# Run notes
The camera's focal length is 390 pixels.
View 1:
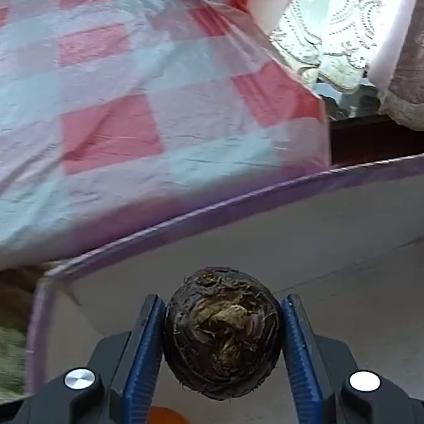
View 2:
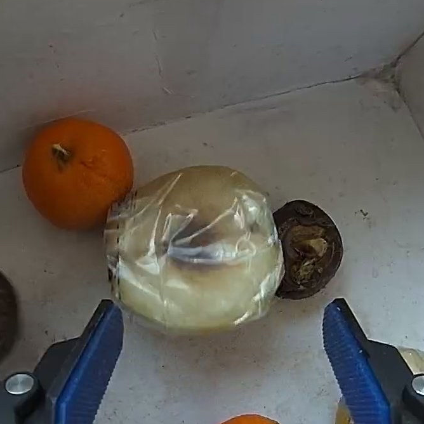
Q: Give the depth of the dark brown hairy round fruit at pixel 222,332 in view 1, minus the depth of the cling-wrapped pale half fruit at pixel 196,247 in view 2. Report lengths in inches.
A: -1.1 inches
